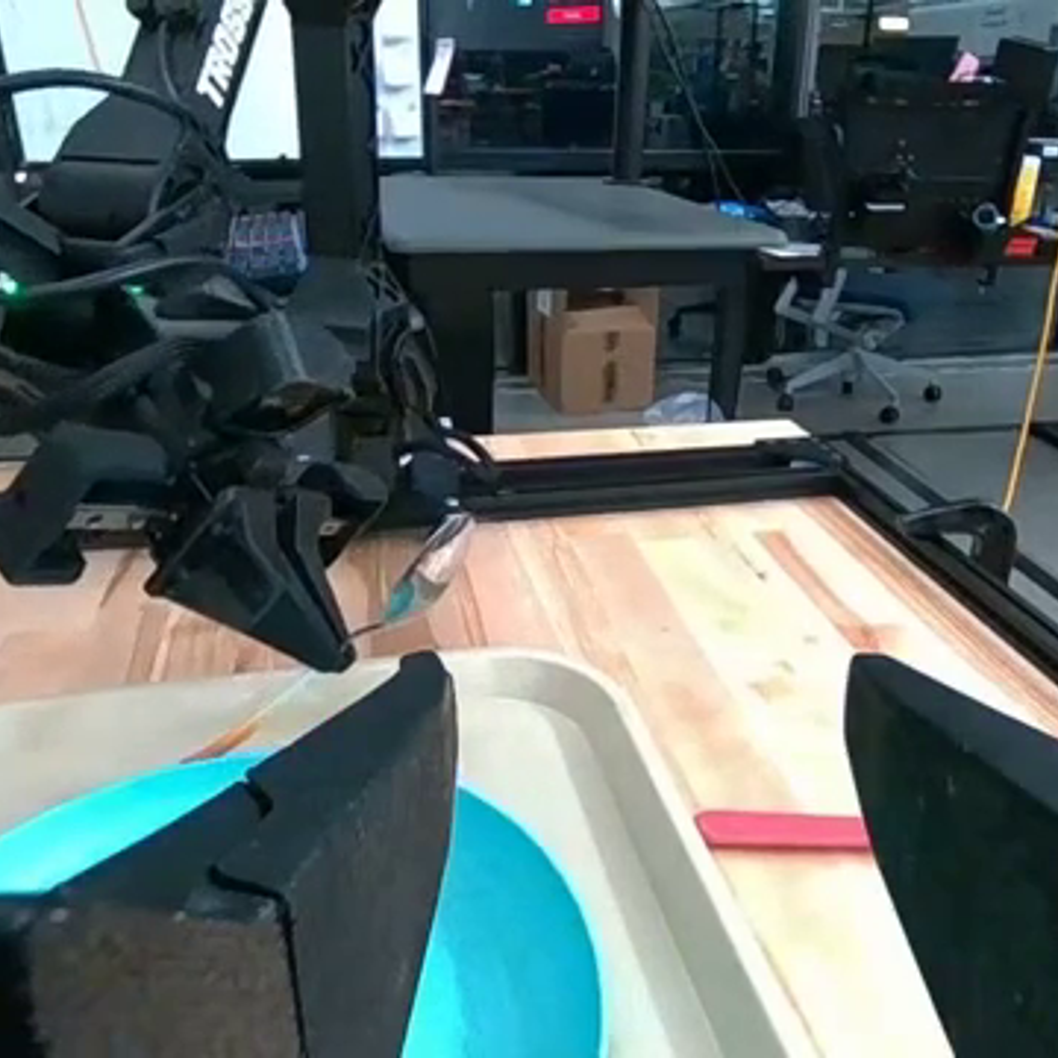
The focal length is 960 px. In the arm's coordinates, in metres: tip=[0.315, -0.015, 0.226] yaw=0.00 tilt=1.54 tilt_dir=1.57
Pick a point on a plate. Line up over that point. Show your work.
Plate: at (506, 1003)
Spot straight below the gripper: below the picture
Offset right in the picture: about -0.030 m
Offset up in the picture: about 0.148 m
Picture right, in the arm's axes = (cos(yaw), sin(yaw)) = (cos(0.00), sin(0.00)) = (1.000, 0.000)
Picture up, in the arm's axes = (-sin(yaw), cos(yaw)) = (0.000, 1.000)
Move = offset right * picture right + offset up * picture up = -0.030 * (1.000, 0.000) + 0.148 * (0.000, 1.000) = (-0.030, 0.148) m
Target = tip + move = (0.315, -0.015) + (-0.030, 0.148) = (0.285, 0.133) m
Length of the move = sqrt((-0.030)^2 + 0.148^2) = 0.151 m
Lined up to begin with (within 0.02 m)? 0.151 >= 0.02, so no
